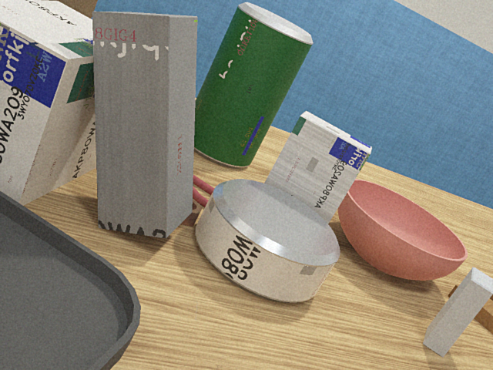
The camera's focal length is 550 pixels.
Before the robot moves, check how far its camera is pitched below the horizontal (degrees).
21
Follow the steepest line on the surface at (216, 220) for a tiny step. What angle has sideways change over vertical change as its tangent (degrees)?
0
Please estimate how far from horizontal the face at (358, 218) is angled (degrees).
84
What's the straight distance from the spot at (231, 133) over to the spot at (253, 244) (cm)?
16.3
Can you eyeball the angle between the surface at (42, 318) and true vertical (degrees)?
90
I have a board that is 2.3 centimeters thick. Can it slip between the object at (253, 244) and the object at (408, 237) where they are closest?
Yes
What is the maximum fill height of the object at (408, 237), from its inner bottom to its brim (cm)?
3.3
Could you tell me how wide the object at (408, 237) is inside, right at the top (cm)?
10.1
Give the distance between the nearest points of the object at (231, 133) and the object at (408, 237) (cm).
7.9
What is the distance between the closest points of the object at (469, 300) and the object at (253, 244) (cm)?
7.5
